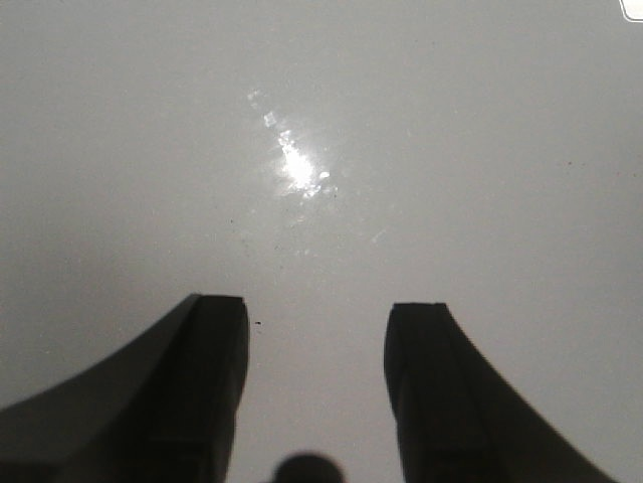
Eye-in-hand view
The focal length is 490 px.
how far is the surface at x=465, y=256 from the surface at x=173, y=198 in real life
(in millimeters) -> Approx. 198 millimeters
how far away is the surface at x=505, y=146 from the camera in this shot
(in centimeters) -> Approx. 34.9 centimeters
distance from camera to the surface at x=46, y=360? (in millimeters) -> Approx. 294 millimeters
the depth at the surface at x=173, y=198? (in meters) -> Approx. 0.336 meters
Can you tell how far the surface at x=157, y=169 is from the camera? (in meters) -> Approx. 0.345 meters
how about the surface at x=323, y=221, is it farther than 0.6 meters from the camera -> No
